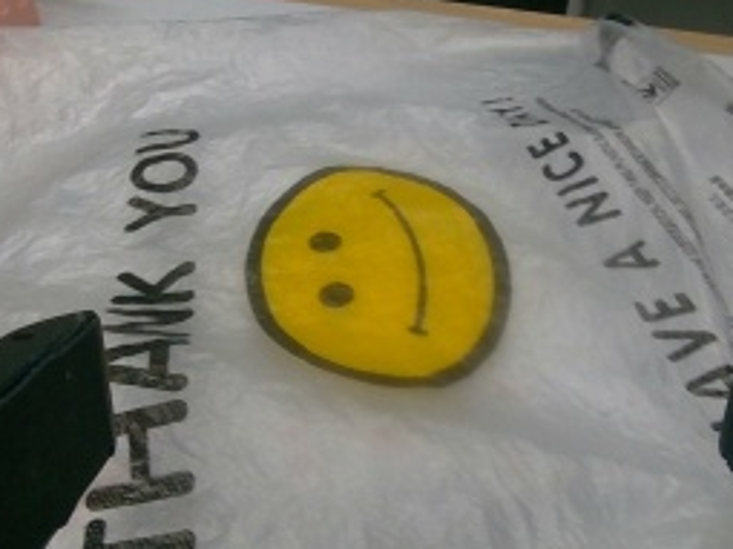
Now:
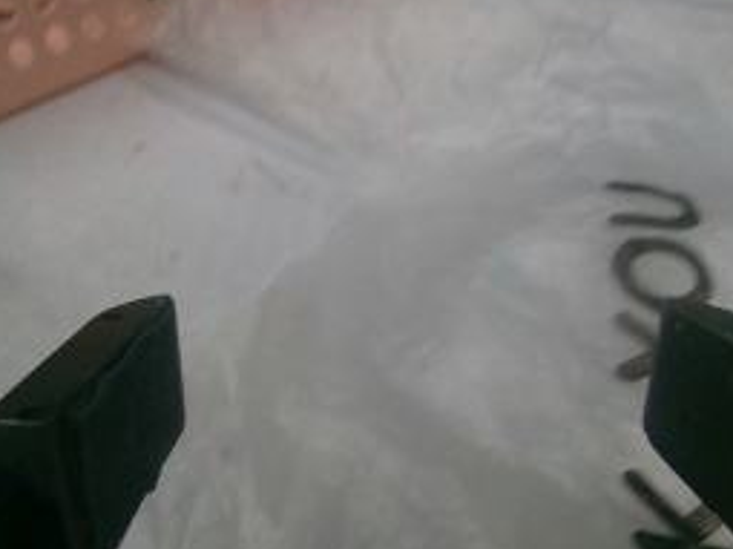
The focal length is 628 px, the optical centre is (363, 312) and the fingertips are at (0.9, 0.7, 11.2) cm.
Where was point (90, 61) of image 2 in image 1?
out of view
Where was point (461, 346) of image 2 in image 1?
[21, 237]
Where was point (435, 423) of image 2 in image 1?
out of view
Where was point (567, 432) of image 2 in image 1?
[84, 263]
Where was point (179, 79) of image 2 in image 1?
out of view
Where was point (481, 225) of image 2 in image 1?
[49, 175]
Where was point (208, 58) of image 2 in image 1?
out of view
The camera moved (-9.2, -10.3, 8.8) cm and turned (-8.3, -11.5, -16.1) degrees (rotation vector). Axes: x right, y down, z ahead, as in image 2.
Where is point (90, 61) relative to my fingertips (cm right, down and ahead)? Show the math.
Same point in image 1: out of view, so can't triangulate
Depth by eye ≈ 25.3 cm
Right of the camera = (x − centre x) × depth / focal length = (90 − 363) × 25.3 / 628 = -11.0 cm
Down from the camera = (y − centre y) × depth / focal length = (61 − 312) × 25.3 / 628 = -10.1 cm
Offset = (right, down, depth) − fingertips = (-11.0, -10.1, 25.3) − (0.9, 0.7, 11.2) = (-11.9, -10.8, 14.1) cm
Between the fingers? no
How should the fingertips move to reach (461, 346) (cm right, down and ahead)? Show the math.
Same point in image 1: (21, 237)
Lens distortion: small
Without the rotation = (21, 237) rotated by (8.3, 11.5, 16.1) degrees = (204, 81)
Shift in y = 81 − 346 = -265 px
Pixels from centre = 81 − 312 = -231 px
Depth = (focal length × move down − pixels from centre × move ahead) / shift = (628 × (-10.3) − (-231) × 8.8) / (-265) = (-6468.4 − (-2032.8)) / (-265) = -4435.6 / (-265) = 16.7 cm
Right of the camera = (x − centre x) × depth / focal length = (461 − 363) × 16.7 / 628 = 2.6 cm
Down from the camera = (y − centre y) × depth / focal length = (346 − 312) × 16.7 / 628 = 0.9 cm
Offset = (right, down, depth) − fingertips = (2.6, 0.9, 16.7) − (0.9, 0.7, 11.2) = (1.7, 0.2, 5.5) cm
Between the fingers? no
